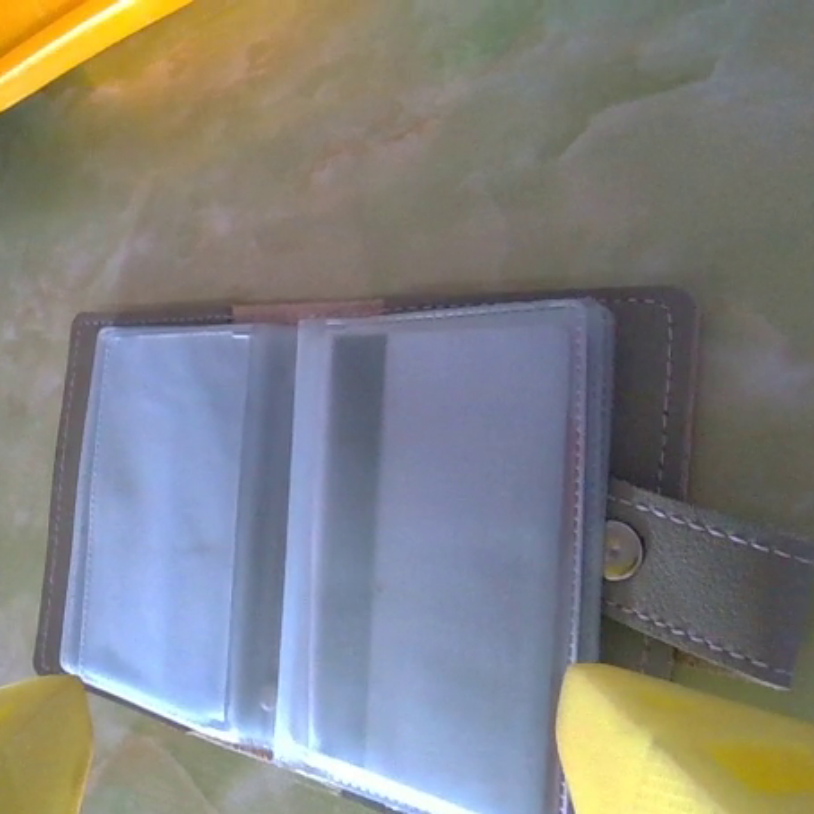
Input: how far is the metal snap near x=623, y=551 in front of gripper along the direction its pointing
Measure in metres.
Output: Approximately 0.025 m.
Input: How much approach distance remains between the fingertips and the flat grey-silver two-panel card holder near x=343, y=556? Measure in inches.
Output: Approximately 1.9 in.
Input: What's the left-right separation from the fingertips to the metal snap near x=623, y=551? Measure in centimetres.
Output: 4.9 cm right.
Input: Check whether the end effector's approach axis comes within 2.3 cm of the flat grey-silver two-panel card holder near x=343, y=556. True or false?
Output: True.
